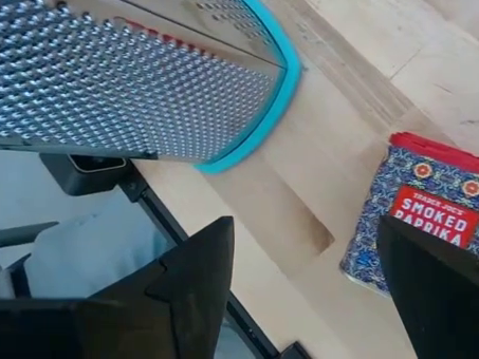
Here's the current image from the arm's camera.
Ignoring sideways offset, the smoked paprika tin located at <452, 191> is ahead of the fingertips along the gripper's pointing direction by 0.045 meters.
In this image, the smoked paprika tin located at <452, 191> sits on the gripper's right.
